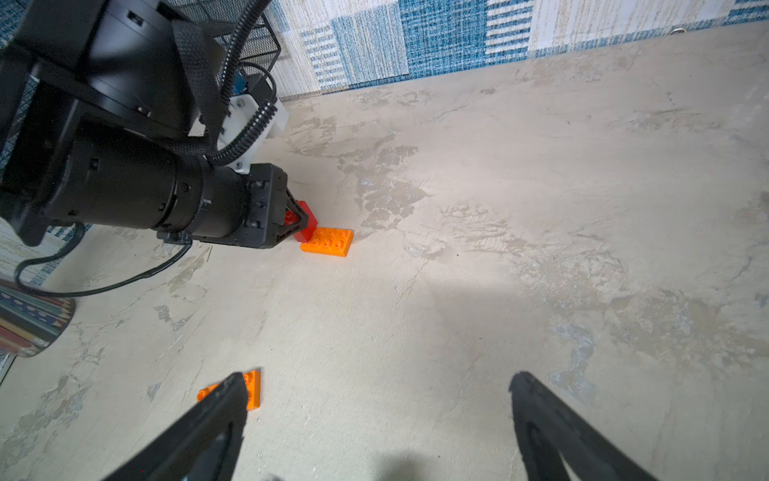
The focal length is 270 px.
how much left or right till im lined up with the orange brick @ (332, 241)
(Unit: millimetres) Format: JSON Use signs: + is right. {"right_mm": -62}
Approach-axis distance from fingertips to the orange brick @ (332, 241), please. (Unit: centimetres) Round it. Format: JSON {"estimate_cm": 24}
